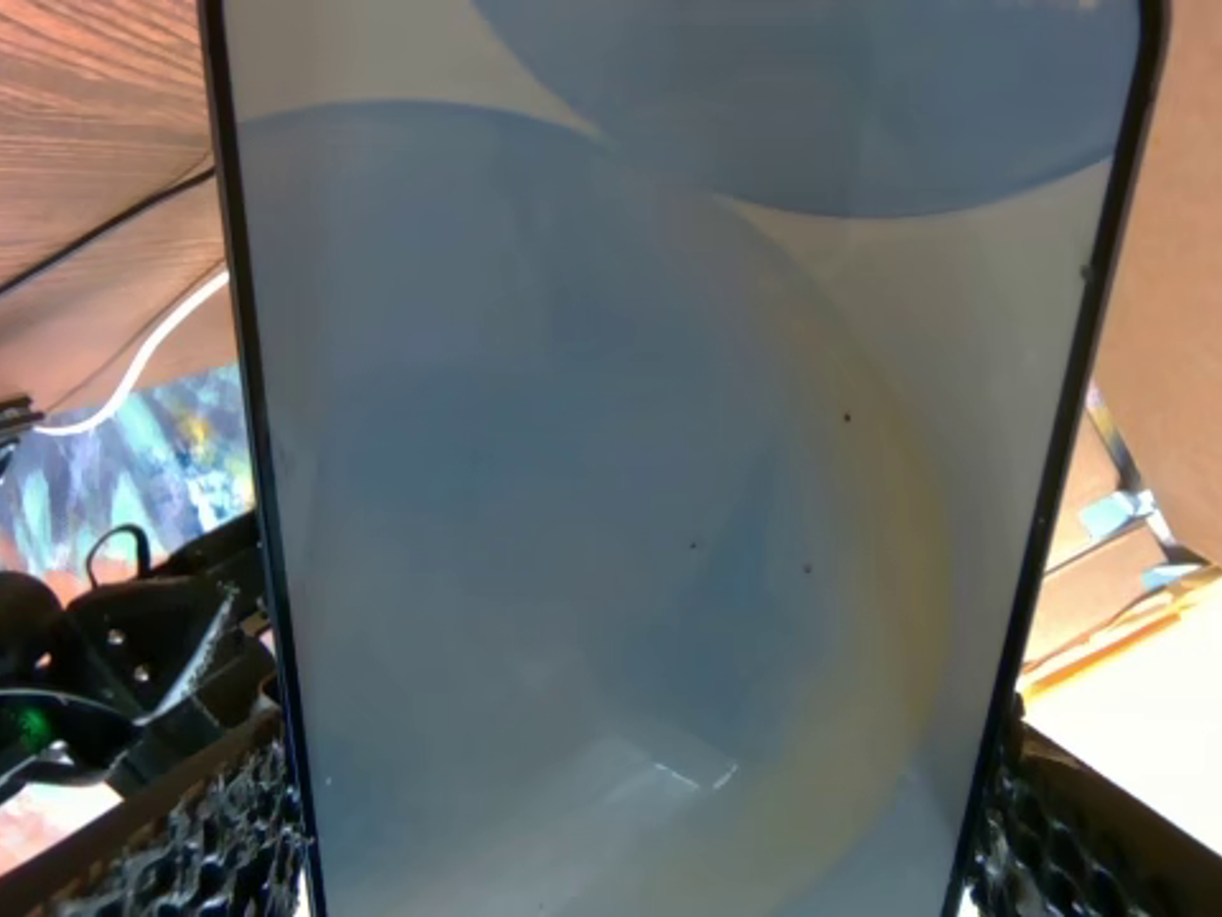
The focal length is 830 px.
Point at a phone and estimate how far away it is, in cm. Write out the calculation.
Pixel: (670, 250)
Edges: (255, 458), (1065, 458)
Apparent span = 1065 − 255 = 810 px
Actual span ≈ 7.8 cm
Depth = focal length × actual span / apparent span = 830 × 7.8 / 810 = 8.0 cm
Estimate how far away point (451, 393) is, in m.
0.076
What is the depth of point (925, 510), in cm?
8.2
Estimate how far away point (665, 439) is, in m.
0.078
